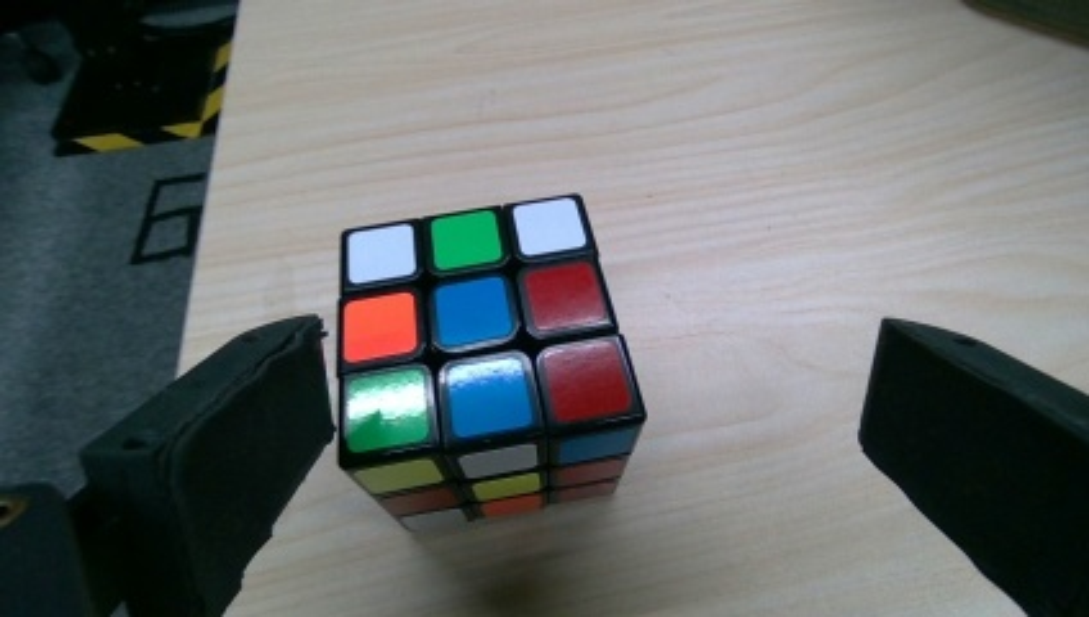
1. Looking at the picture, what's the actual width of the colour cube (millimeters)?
about 54 mm
